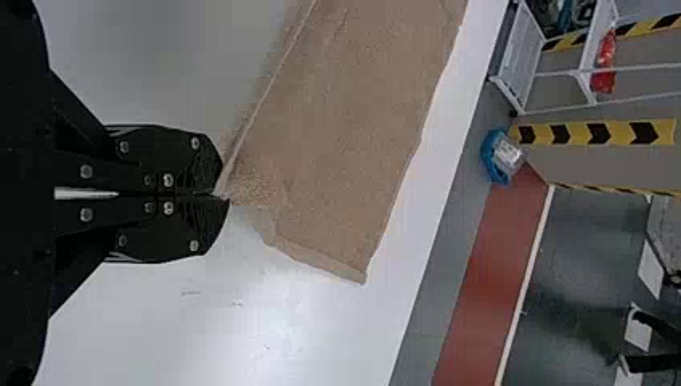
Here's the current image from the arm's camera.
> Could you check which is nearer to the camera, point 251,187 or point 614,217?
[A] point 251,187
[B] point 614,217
A
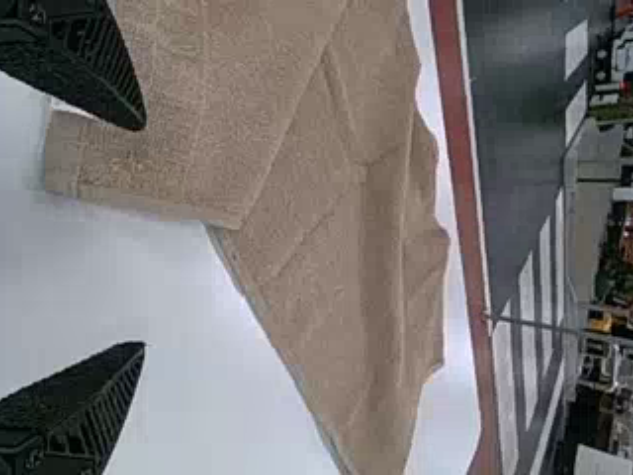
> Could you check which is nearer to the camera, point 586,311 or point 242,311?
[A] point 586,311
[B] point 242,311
B
